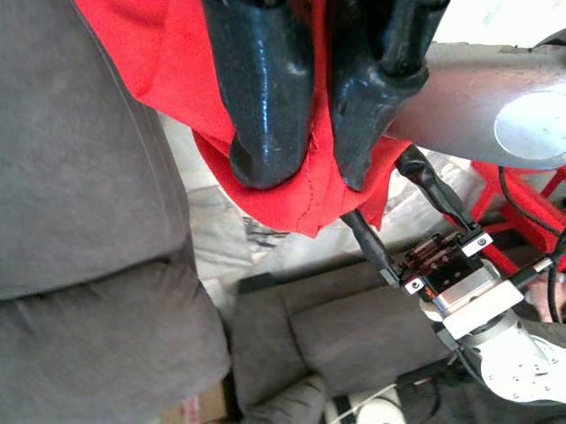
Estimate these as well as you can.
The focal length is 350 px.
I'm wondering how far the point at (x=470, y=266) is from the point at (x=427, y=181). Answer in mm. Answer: 68 mm
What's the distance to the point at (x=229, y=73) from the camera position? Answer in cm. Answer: 6 cm
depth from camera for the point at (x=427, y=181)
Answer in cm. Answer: 26 cm
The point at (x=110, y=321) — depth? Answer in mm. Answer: 507 mm
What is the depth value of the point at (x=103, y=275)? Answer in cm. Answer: 53 cm
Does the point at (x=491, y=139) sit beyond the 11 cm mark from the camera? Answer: Yes
